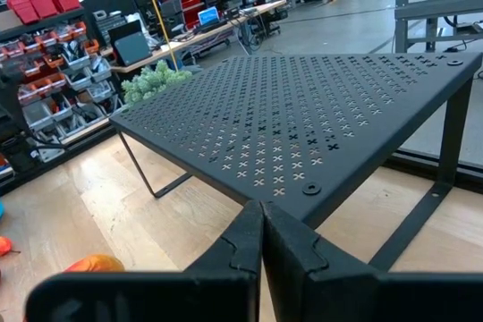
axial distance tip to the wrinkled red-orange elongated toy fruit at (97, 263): 0.137 metres.
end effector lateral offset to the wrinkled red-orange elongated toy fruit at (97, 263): Left by 0.145 metres.
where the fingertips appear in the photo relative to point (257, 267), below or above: Above.
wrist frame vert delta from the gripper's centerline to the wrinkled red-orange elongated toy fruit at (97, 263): Down by 0.139 metres.
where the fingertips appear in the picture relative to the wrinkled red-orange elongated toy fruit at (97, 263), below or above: Above.
